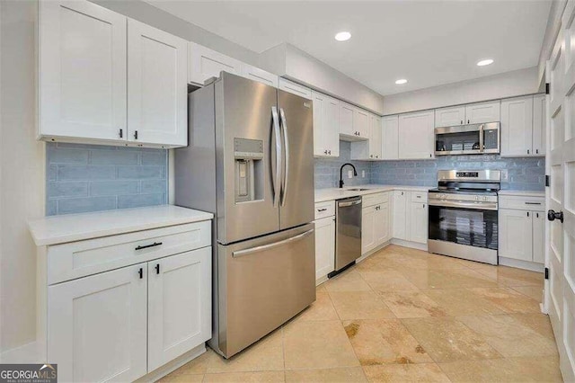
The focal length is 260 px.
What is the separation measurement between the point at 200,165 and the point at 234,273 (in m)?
0.77

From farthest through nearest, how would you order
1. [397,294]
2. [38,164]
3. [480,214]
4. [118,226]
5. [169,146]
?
[480,214] → [397,294] → [169,146] → [38,164] → [118,226]

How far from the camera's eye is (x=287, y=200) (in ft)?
6.76

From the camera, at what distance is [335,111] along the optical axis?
3.50 m

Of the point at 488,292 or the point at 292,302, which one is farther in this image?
the point at 488,292

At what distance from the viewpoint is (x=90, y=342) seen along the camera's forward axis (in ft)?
4.14

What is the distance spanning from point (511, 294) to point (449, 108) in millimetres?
2676

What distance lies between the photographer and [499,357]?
1.71 metres

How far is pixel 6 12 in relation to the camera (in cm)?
151

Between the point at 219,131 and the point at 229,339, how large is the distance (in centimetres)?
133

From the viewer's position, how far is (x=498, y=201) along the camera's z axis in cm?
336

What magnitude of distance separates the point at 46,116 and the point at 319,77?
2.53m

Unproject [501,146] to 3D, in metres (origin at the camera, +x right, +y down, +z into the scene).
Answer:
(2.92, -0.62, 3.59)

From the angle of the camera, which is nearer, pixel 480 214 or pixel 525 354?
pixel 525 354

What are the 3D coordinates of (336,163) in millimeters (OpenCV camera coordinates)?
(778, -449, 4184)

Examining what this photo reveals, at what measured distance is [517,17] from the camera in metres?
2.23

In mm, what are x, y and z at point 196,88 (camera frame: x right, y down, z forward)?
(-723, -815, 2088)

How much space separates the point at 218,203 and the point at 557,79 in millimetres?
2373

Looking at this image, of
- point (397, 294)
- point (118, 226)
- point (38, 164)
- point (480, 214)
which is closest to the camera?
point (118, 226)

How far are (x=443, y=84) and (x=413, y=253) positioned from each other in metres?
2.56

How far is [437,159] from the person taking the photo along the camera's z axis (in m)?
4.32

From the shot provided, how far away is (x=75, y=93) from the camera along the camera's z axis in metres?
1.47

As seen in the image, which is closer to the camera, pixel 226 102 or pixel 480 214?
pixel 226 102
